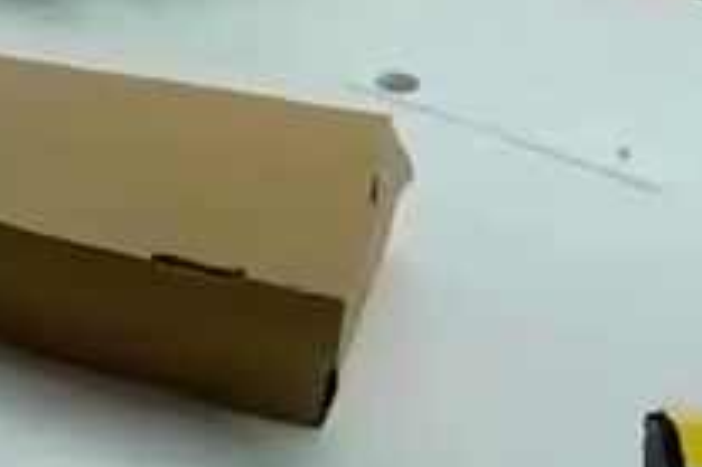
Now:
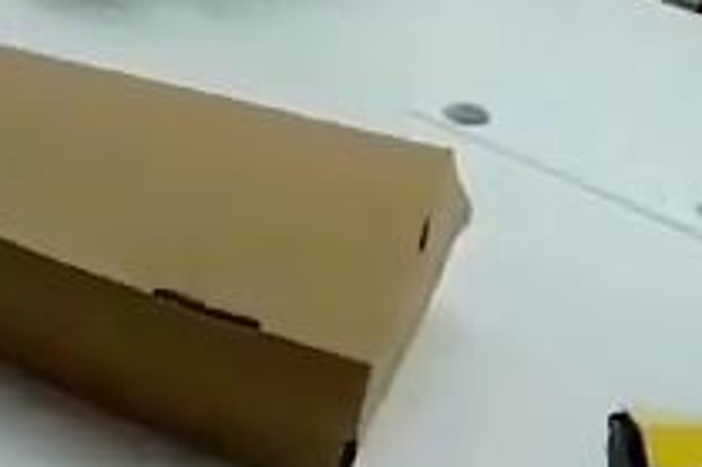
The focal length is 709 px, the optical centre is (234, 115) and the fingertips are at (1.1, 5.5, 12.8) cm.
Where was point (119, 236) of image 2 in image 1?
[109, 214]
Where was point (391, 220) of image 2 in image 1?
[343, 180]
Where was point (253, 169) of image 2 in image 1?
[218, 146]
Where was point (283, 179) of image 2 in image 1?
[246, 153]
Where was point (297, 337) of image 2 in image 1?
[280, 282]
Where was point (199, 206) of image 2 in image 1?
[175, 182]
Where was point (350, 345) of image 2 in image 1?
[326, 285]
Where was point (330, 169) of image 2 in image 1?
[286, 141]
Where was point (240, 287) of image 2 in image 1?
[221, 247]
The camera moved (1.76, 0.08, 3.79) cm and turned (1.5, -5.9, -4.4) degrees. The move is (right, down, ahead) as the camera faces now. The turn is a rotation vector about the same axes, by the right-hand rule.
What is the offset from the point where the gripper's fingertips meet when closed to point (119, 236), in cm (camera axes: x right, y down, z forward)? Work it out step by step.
Match in image 1: (109, 214)
Lens distortion: small
Without the rotation = (109, 214) rotated by (-1.5, 5.9, 4.4) degrees = (175, 225)
Parallax in x = 175 - 119 = 56 px
Pixels from centre = 175 - 234 = -59 px
Depth = (focal length × move right - pixels from centre × move ahead) / parallax = (709 × 1.76 - (-59) × 3.79) / 56 = (1247.84 - (-223.61)) / 56 = 1471.45 / 56 = 26.3 cm
Right of the camera = (x - centre x) × depth / focal length = (119 - 234) × 26.3 / 709 = -4.3 cm
Down from the camera = (y - centre y) × depth / focal length = (236 - 115) × 26.3 / 709 = 4.5 cm
Offset = (right, down, depth) - fingertips = (-4.3, 4.5, 26.3) - (1.1, 5.5, 12.8) = (-5.4, -1.0, 13.5) cm
Would the fingertips close on that exact spot? no
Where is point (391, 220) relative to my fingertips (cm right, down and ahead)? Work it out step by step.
Match in image 1: (343, 180)
Lens distortion: too large to triangulate
Depth ≈ 28.6 cm
Right of the camera ≈ 6.5 cm
Down from the camera ≈ 4.3 cm
Offset = (right, down, depth) - fingertips = (6.5, 4.3, 28.6) - (1.1, 5.5, 12.8) = (5.4, -1.2, 15.8) cm
Would the fingertips close on that exact spot? no
